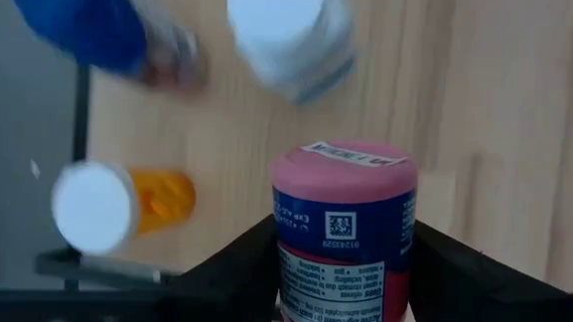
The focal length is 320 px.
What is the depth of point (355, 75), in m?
0.20
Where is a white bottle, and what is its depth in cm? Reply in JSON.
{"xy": [287, 39], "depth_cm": 12.0}
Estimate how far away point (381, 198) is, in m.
0.07
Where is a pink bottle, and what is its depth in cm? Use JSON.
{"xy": [344, 241], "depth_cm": 7.3}
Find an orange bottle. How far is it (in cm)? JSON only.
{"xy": [119, 202], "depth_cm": 15.5}
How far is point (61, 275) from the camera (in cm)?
20.3
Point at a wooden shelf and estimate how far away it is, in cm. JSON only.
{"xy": [492, 112], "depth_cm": 31.7}
